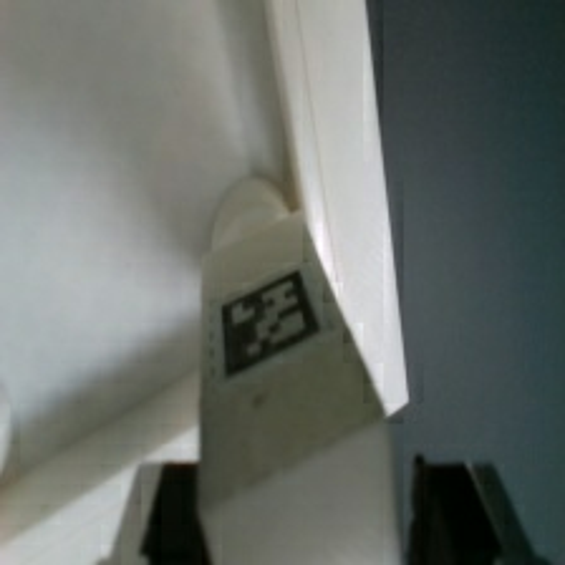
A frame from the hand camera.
depth from camera for pixel (187, 134)
Round it. Don't use digits.
Answer: Fifteen centimetres
Which is further off, pixel (18, 102) or pixel (500, 450)?
Answer: Pixel (500, 450)
how far away is pixel (79, 483) from the camera in this shot
Round it. Don't use digits.
Answer: Fourteen centimetres
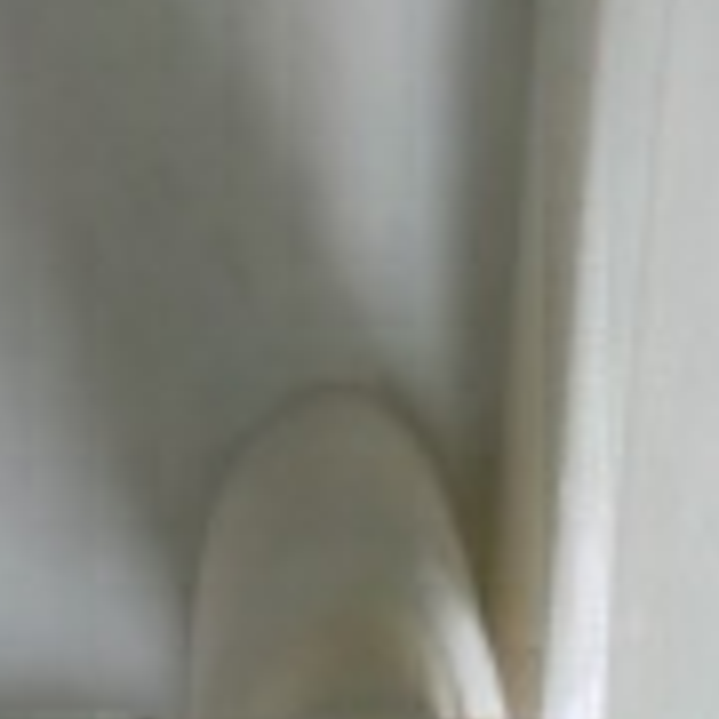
depth from camera for pixel (123, 507)
Round it. Don't use digits.
Answer: Fifteen centimetres
how far away is pixel (427, 475) from the camera in this shot
Round it. Don't use digits.
Answer: Fifteen centimetres
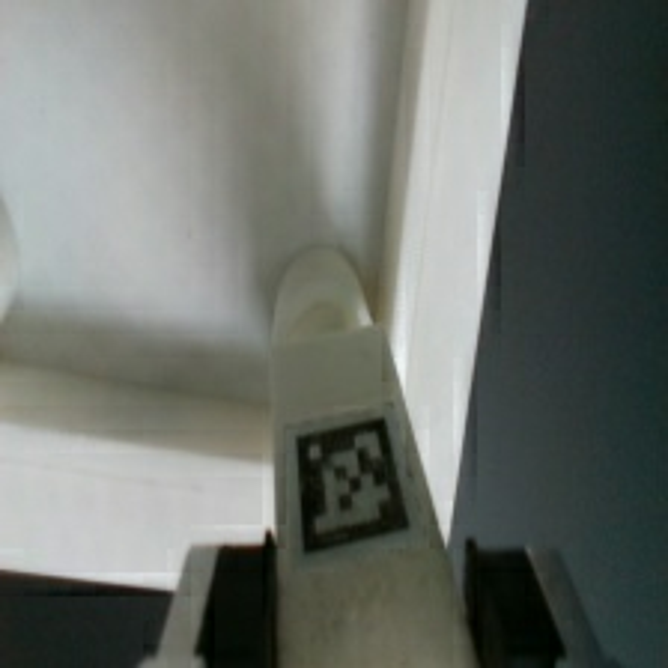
depth from camera for pixel (168, 251)
Round it. Don't use digits.
Answer: Sixteen centimetres
how far away is pixel (553, 43) from the camera in this shot
Round it. Don't use digits.
Answer: Sixteen centimetres
